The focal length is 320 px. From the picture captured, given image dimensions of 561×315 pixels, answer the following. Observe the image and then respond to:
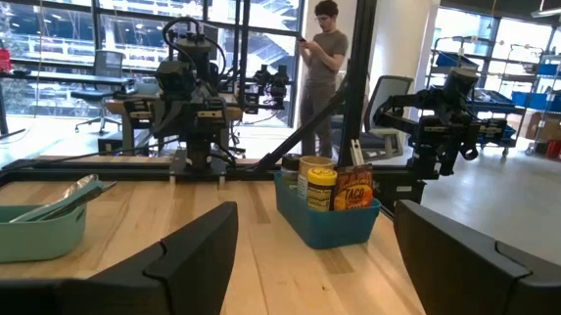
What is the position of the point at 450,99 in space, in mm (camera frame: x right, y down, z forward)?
(428, -146, 777)

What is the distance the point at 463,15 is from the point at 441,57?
798mm

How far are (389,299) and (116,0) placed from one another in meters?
4.90

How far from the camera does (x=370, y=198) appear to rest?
495 mm

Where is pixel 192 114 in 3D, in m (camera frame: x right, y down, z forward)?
(-0.150, -0.073, 0.548)

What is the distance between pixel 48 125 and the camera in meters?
4.14

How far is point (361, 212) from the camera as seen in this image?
48.2 centimetres

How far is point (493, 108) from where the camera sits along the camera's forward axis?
4538mm

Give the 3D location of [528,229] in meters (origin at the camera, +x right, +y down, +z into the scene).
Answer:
(1.949, 0.566, 2.388)

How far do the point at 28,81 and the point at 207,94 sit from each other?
4.60m

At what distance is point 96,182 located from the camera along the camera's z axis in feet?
1.50

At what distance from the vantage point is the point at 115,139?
2398mm

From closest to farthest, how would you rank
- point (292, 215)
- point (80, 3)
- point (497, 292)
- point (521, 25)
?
point (497, 292) → point (292, 215) → point (80, 3) → point (521, 25)

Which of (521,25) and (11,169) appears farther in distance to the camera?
(521,25)

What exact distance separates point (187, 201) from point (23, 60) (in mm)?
4680

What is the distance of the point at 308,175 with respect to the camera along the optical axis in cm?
47.9

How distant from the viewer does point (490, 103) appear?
4498 millimetres

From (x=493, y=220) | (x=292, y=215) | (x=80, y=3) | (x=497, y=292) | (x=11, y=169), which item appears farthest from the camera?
(x=80, y=3)

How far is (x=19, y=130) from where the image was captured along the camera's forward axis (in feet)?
12.68

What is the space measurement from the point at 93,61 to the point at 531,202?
528.1cm

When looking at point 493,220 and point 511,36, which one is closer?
point 493,220

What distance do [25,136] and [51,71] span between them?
862 millimetres

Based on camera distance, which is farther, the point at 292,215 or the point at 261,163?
the point at 261,163
